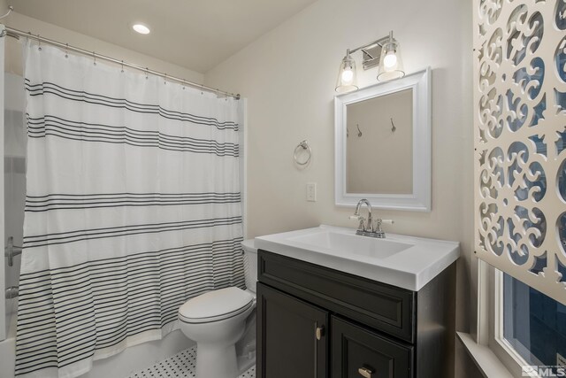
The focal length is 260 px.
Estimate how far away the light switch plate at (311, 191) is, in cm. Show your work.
Edges: (311, 182), (311, 201)
True size ≈ 13.0 cm
Size in the image = 201 - 182 = 19 px
Distance = focal length · true size / size in the image = 260 · 13.0 / 19 = 177.9 cm
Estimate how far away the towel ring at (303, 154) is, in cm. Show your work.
Edges: (303, 140), (303, 166)
True size ≈ 18.4 cm
Size in the image = 166 - 140 = 26 px
Distance = focal length · true size / size in the image = 260 · 18.4 / 26 = 184.0 cm
